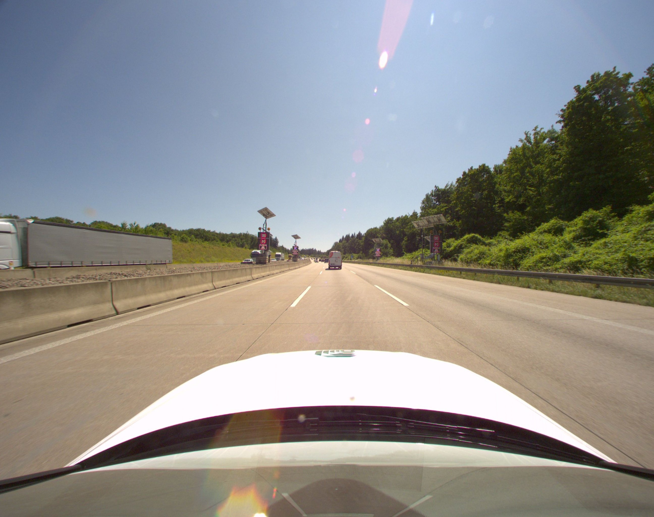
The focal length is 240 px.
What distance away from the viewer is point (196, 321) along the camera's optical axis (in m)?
6.23

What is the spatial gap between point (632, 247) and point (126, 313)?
20.7 meters

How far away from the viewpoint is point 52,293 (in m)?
5.69

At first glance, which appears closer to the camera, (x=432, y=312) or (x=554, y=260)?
(x=432, y=312)

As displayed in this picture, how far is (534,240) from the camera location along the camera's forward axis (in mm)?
18893

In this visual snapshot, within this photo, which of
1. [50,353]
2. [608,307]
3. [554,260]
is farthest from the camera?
[554,260]

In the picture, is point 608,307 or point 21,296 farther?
point 608,307

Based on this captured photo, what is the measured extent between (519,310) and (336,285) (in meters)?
9.04

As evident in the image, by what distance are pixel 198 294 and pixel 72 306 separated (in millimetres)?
5308

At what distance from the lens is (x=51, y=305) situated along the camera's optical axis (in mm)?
5671

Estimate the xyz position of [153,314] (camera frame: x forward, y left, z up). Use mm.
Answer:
(7205, 5242, -1675)

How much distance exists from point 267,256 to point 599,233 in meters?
27.9

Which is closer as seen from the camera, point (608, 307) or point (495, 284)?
point (608, 307)

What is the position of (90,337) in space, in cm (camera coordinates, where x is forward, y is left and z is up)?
(508, 500, -165)

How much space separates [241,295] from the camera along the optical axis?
1071 cm

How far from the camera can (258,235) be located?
28.5 metres

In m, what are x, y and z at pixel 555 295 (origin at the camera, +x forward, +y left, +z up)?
(9.23, -8.43, -1.43)

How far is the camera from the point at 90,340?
4904 millimetres

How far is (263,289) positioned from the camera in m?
13.0

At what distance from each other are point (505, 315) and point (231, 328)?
6740mm

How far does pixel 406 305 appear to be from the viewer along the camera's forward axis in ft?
25.9

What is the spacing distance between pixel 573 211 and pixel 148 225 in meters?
68.2

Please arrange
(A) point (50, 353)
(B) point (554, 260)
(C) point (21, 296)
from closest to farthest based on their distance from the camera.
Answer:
1. (A) point (50, 353)
2. (C) point (21, 296)
3. (B) point (554, 260)
